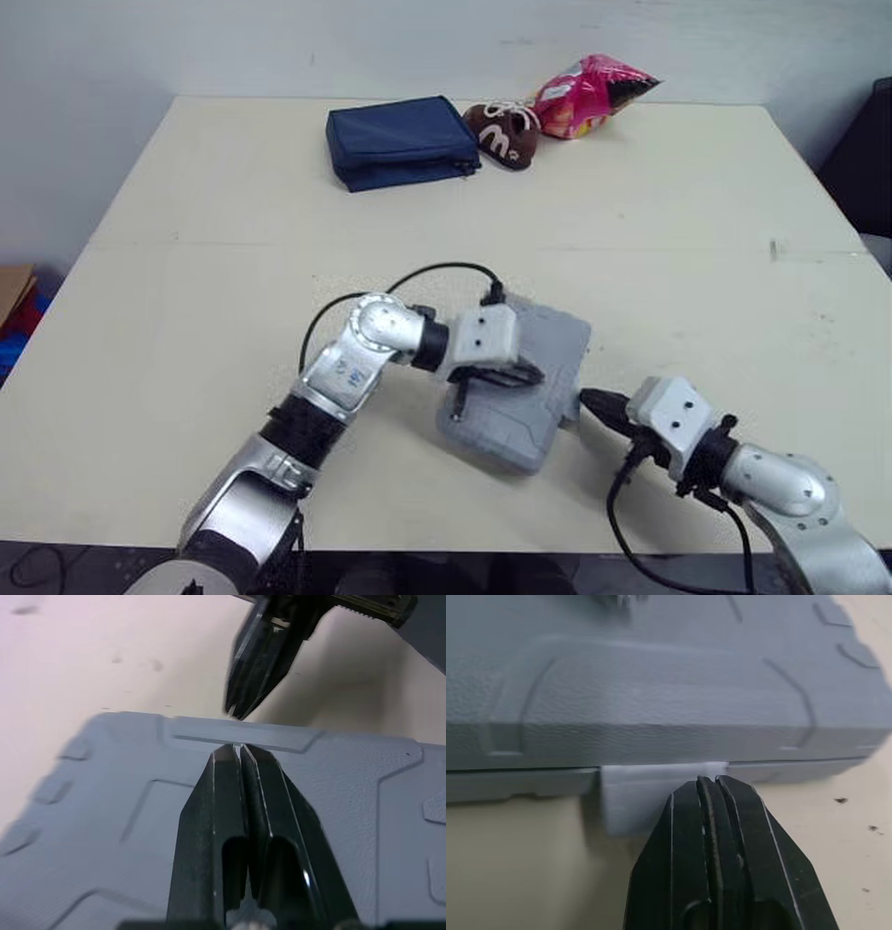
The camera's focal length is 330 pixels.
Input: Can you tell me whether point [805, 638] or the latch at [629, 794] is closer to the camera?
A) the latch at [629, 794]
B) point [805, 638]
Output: A) the latch at [629, 794]
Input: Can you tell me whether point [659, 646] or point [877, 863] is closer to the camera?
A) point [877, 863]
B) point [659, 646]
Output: B) point [659, 646]
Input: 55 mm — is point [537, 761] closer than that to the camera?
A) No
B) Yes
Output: A) No
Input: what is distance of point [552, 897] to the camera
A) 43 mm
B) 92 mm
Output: B) 92 mm
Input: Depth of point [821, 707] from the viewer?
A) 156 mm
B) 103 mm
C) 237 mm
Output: B) 103 mm
